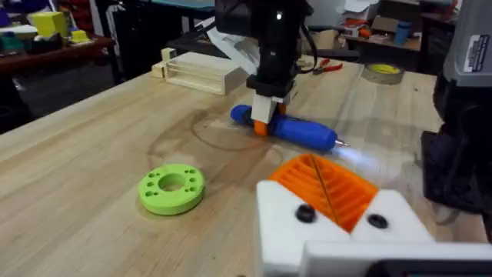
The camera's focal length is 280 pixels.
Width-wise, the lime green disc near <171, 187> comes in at 0.087 m.
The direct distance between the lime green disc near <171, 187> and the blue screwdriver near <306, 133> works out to 0.241 m.
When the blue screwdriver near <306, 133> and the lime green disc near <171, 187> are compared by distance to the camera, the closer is the lime green disc.
